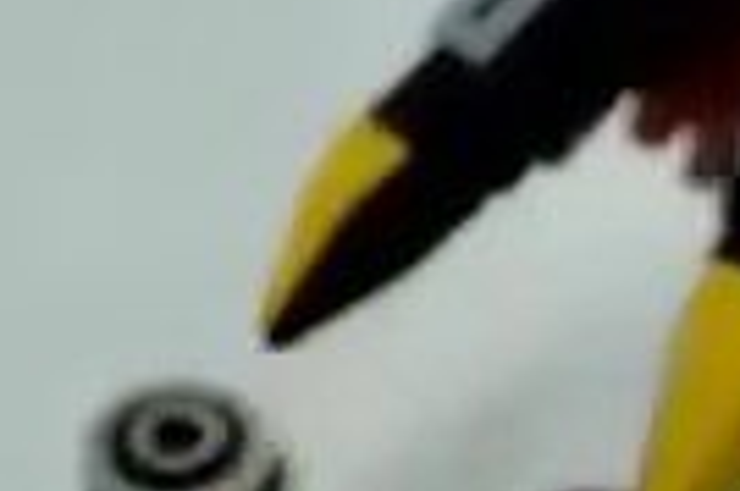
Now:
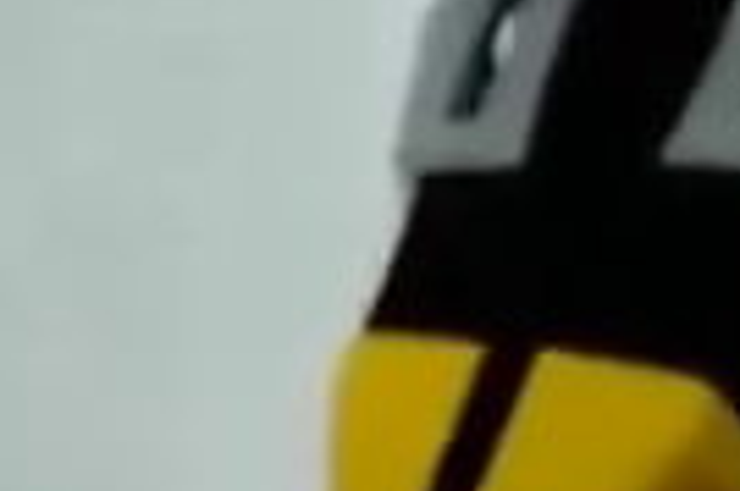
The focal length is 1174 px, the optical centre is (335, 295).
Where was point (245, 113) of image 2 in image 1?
hidden
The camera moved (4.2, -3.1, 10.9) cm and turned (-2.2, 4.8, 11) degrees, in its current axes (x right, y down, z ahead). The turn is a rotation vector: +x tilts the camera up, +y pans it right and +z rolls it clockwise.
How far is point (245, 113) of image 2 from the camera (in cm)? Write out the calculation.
Match in image 1: hidden, so can't triangulate
Depth ≈ 27.3 cm
